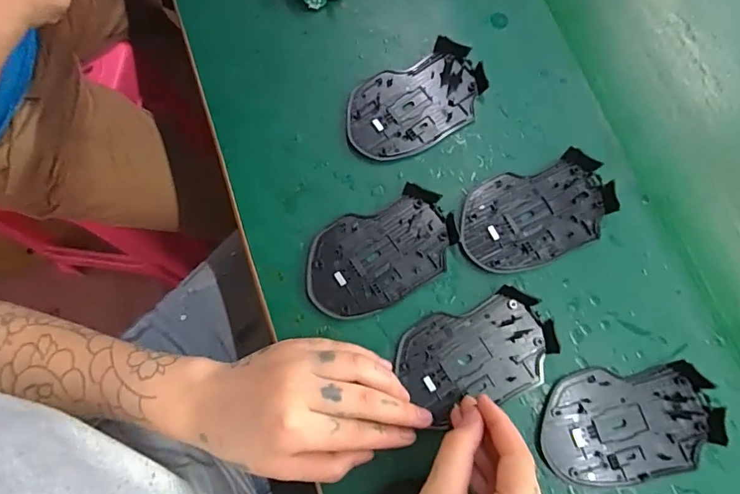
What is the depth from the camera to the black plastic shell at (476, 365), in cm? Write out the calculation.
Edges: (402, 384), (553, 325)
True size across the line of sight ≈ 11.3 cm
Apparent size = √((553 - 402)² + (384 - 325)²) = 162 px
Focal length ≈ 450 px
Distance from the camera = focal length · true size / apparent size = 450 · 11.3 / 162 = 31.4 cm
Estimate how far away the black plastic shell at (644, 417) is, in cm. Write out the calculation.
Edges: (538, 434), (726, 417)
True size across the line of sight ≈ 12.6 cm
Apparent size = √((726 - 538)² + (434 - 417)²) = 189 px
Distance from the camera = focal length · true size / apparent size = 450 · 12.6 / 189 = 30.0 cm
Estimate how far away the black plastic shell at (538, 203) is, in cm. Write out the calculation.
Edges: (458, 243), (614, 183)
True size across the line of sight ≈ 12.4 cm
Apparent size = √((614 - 458)² + (243 - 183)²) = 167 px
Distance from the camera = focal length · true size / apparent size = 450 · 12.4 / 167 = 33.4 cm
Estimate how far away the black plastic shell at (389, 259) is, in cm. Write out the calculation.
Edges: (306, 292), (453, 220)
True size across the line of sight ≈ 12.1 cm
Apparent size = √((453 - 306)² + (292 - 220)²) = 164 px
Distance from the camera = focal length · true size / apparent size = 450 · 12.1 / 164 = 33.2 cm
